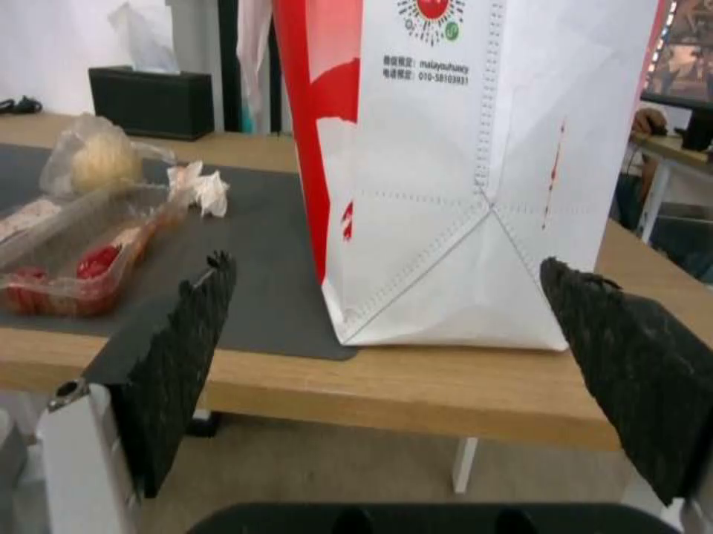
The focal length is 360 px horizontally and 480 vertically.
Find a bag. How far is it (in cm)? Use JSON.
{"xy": [475, 170], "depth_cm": 25.9}
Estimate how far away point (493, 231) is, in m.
0.270
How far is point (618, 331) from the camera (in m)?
0.089
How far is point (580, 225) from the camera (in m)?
0.281
